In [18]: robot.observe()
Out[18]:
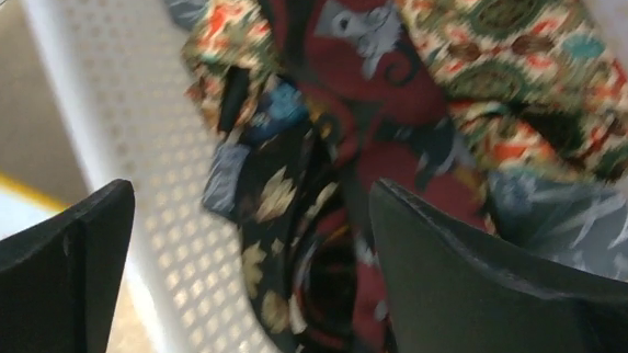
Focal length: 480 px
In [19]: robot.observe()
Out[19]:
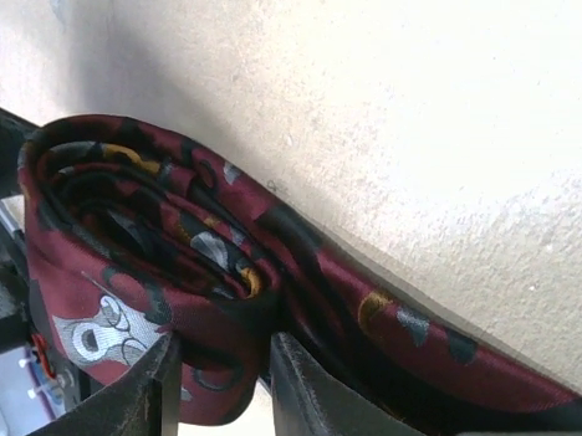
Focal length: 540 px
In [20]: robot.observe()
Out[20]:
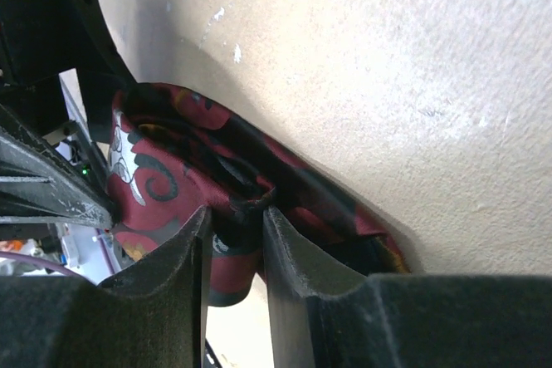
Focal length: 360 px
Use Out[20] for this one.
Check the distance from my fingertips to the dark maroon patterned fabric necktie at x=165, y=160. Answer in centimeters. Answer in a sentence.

The straight-line distance between the gripper tips and the dark maroon patterned fabric necktie at x=165, y=160 is 3.6 centimetres.

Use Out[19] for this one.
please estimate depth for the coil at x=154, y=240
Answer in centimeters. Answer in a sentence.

The distance from the camera to the coil at x=154, y=240 comes out to 16.4 centimetres.

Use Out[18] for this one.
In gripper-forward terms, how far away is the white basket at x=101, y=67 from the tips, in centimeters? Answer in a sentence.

Along where the gripper points, the separation between its tips and the white basket at x=101, y=67 is 11.3 centimetres.

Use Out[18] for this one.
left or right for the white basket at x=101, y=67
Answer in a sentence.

To reach the white basket at x=101, y=67, the hand has to go left.

